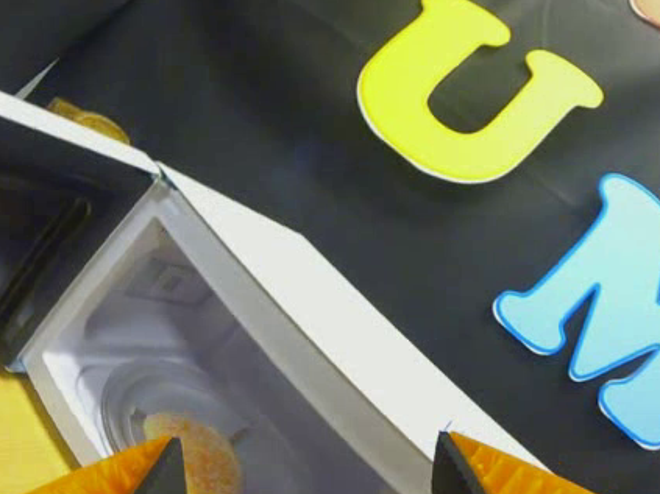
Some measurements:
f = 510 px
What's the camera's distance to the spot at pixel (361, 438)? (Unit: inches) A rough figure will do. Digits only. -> 10
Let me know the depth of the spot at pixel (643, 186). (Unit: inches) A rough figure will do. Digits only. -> 25
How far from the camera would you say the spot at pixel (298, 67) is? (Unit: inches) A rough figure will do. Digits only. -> 32
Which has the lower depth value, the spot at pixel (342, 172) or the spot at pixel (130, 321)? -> spot at pixel (130, 321)
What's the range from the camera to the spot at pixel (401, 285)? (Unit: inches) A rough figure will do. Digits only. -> 27
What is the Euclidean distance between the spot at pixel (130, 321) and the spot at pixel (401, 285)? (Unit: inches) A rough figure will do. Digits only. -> 15
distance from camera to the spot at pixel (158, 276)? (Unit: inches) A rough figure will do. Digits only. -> 18
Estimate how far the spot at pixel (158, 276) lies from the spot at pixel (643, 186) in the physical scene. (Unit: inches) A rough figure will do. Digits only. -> 26
